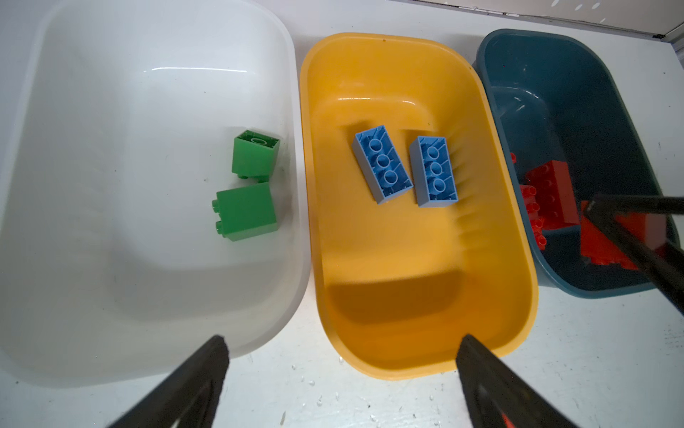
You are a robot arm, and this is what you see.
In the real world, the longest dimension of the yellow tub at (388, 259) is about 24.4 centimeters.
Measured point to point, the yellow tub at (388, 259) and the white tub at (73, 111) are 26.4 centimeters apart.
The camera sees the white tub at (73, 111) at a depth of 17.0 centimeters.
